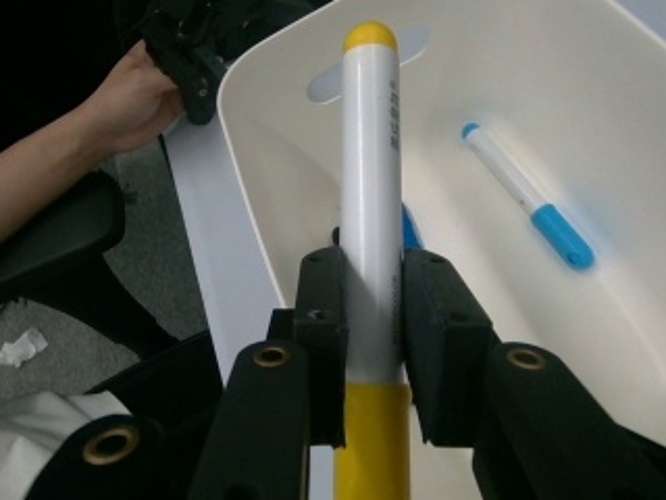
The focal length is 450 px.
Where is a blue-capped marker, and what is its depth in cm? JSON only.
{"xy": [560, 234], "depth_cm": 28.8}
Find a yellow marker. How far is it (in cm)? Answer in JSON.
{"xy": [373, 457], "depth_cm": 8.4}
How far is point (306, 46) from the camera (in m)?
0.26
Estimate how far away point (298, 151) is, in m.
0.32
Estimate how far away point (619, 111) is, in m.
0.23
